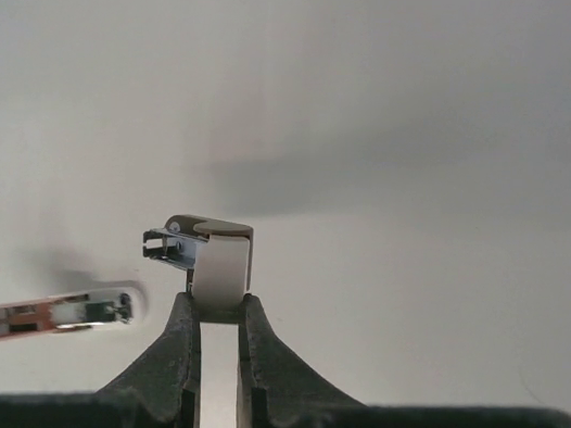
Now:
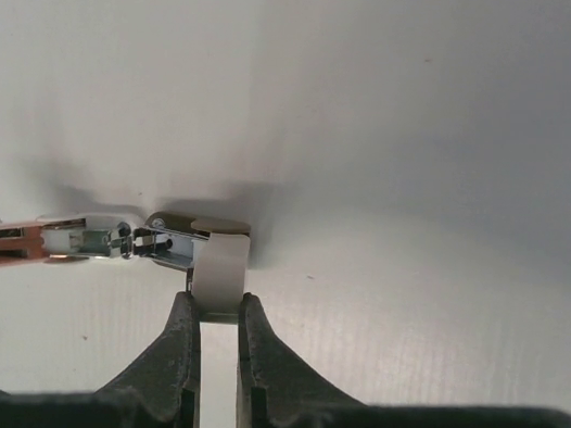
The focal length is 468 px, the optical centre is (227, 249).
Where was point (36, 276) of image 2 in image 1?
[33, 353]
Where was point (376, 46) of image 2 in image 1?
[308, 154]
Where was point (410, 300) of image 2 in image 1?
[354, 325]
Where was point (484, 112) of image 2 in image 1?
[382, 192]
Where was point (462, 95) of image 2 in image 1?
[367, 182]
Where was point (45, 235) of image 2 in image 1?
[53, 309]
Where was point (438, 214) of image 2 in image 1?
[363, 261]
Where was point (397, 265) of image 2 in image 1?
[341, 301]
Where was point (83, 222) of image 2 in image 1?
[86, 297]
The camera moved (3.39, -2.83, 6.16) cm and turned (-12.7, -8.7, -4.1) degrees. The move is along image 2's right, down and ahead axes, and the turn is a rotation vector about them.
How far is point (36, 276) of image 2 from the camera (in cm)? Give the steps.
Same point in image 1: (33, 353)
Lens distortion: small
Without the rotation = (33, 353) rotated by (12.7, 8.7, 4.1) degrees = (112, 234)
Shift in x = 112 - 36 = 76 px
Pixels from centre = 112 - 227 = -115 px
Depth = (focal length · move right - pixels from centre · move ahead) / shift = (468 · 3.39 - (-115) · 6.16) / 76 = (1586.52 - (-708.4)) / 76 = 2294.92 / 76 = 30.2 cm
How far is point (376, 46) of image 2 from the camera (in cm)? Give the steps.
Same point in image 1: (308, 154)
Lens distortion: small
Without the rotation = (308, 154) rotated by (12.7, 8.7, 4.1) degrees = (405, 42)
Shift in x = 405 - 376 = 29 px
Pixels from centre = 405 - 227 = 178 px
Depth = (focal length · move right - pixels from centre · move ahead) / shift = (468 · 3.39 - 178 · 6.16) / 29 = (1586.52 - 1096.48) / 29 = 490.04 / 29 = 16.9 cm
